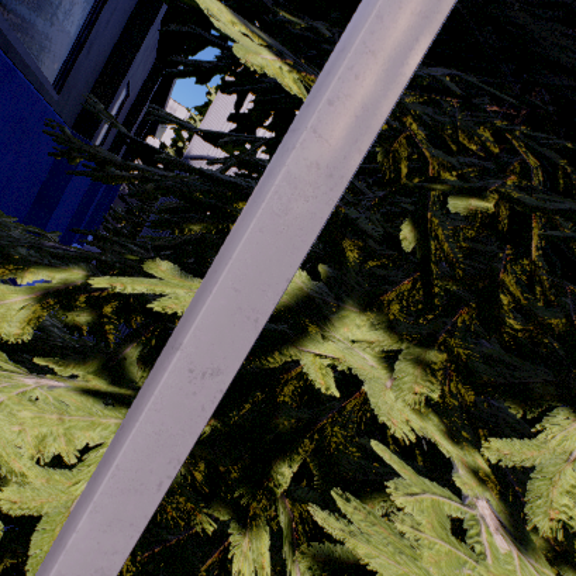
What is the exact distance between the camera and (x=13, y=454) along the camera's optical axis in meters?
1.64

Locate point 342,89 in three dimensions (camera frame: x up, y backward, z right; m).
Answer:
(0.50, -1.19, 0.13)

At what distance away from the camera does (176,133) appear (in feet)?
78.1

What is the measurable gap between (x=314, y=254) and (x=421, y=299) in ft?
2.71

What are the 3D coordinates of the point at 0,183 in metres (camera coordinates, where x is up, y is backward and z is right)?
(1.73, -7.25, -4.82)

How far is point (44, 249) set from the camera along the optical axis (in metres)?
3.30

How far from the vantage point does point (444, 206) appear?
3.76 meters

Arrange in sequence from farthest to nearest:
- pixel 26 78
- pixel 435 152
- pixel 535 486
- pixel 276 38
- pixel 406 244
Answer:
pixel 26 78
pixel 276 38
pixel 435 152
pixel 406 244
pixel 535 486

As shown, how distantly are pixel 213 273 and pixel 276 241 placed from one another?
0.67 ft

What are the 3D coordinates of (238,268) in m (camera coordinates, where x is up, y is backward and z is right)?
(0.05, -1.18, -0.13)

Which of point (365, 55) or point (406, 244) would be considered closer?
point (365, 55)

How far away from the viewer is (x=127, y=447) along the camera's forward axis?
46.0 inches

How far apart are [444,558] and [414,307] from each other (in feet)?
6.69

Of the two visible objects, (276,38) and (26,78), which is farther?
(26,78)

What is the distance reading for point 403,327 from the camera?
8.49ft

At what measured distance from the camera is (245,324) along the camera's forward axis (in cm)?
122

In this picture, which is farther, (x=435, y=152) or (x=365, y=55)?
(x=435, y=152)

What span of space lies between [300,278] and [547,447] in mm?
1374

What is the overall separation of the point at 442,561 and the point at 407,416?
2.71ft

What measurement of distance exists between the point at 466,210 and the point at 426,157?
31.1 inches

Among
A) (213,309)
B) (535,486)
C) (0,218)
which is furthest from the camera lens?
(0,218)

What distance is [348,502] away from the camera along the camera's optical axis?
117 cm

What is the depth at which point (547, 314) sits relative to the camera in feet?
8.53
